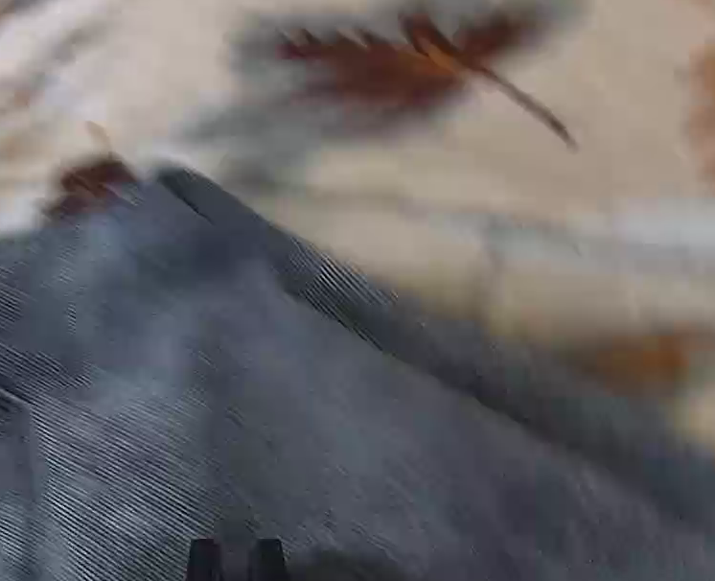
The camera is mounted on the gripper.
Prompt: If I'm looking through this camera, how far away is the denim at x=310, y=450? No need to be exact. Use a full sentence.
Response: From the viewpoint of this photo, the denim at x=310, y=450 is 132 mm away.

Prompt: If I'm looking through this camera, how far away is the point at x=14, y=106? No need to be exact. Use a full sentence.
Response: From the viewpoint of this photo, the point at x=14, y=106 is 323 mm away.

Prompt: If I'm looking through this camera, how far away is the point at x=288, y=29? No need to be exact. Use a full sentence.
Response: From the viewpoint of this photo, the point at x=288, y=29 is 258 mm away.

